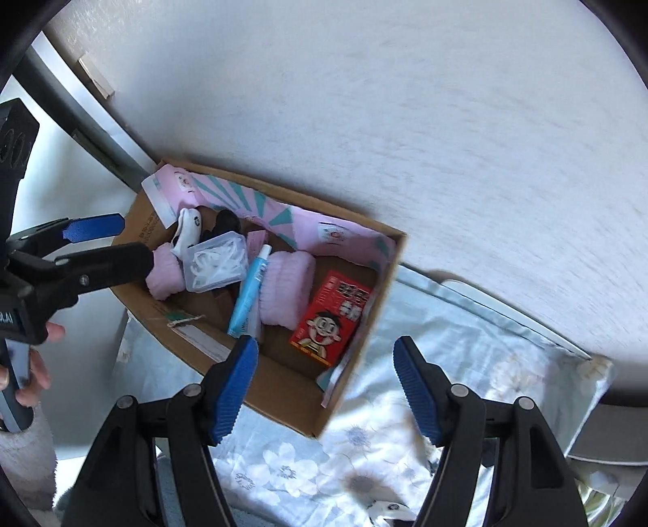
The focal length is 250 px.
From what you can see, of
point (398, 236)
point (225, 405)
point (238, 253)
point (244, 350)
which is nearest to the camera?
point (225, 405)

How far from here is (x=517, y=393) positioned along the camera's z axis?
7.90 inches

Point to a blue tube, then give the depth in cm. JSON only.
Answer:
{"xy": [249, 298], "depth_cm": 24.5}

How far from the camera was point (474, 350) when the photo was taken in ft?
0.748

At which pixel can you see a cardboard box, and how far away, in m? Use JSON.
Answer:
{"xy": [283, 410], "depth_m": 0.160}

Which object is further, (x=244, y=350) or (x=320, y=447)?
(x=320, y=447)

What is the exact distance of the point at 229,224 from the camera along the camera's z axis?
0.927 feet

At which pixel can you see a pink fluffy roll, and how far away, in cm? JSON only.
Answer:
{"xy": [285, 290], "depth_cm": 24.4}

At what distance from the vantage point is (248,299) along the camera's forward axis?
245mm

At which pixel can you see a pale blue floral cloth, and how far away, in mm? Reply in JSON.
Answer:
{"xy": [465, 365], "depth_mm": 225}

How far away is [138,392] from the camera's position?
0.885 feet

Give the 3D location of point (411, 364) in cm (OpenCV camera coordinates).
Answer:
(3.4, 3.5, 8.7)

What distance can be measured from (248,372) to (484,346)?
9.89 inches

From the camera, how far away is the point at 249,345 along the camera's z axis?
0.103m

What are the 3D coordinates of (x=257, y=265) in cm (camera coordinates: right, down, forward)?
(-6.8, -0.8, 25.2)

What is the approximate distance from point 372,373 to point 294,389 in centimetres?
8.6

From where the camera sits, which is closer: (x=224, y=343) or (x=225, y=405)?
(x=225, y=405)

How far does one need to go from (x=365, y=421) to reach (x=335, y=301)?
13.2 cm

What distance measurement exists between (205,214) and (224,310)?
140 millimetres

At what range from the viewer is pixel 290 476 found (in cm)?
21.4

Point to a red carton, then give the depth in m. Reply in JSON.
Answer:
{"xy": [330, 320], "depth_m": 0.225}

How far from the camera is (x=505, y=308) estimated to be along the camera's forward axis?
0.219 meters
